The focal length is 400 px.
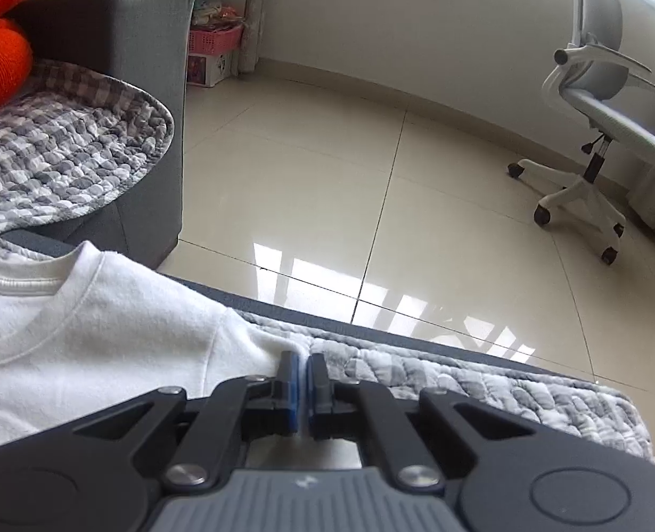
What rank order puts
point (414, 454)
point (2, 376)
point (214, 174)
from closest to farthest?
point (414, 454), point (2, 376), point (214, 174)

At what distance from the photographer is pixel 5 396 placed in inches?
4.32

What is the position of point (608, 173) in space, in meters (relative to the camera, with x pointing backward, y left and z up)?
(-1.646, -1.478, 0.477)

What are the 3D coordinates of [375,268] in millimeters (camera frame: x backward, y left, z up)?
(-875, -107, -6)

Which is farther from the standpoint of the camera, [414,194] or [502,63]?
[502,63]

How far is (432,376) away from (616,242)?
1.433m

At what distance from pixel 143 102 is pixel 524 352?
0.837m

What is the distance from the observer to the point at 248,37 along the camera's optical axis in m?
1.595

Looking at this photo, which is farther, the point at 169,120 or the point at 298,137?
the point at 298,137

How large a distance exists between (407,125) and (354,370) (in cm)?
162.4

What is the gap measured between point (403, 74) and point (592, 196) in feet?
3.317

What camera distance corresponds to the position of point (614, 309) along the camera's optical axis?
96.8cm

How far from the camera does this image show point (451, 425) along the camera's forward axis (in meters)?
0.070

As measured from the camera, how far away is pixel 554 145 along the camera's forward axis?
1.681 metres

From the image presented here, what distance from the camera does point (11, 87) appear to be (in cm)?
31.7

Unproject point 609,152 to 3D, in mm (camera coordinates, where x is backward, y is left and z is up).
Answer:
(-1584, -1451, 571)

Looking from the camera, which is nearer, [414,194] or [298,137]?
[414,194]

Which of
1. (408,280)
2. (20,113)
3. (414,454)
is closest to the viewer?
(414,454)

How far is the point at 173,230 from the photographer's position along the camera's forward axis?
72.5cm

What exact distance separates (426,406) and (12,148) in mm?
418

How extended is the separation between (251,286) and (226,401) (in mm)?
689

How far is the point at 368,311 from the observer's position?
0.775 metres

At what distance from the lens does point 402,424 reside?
0.245ft
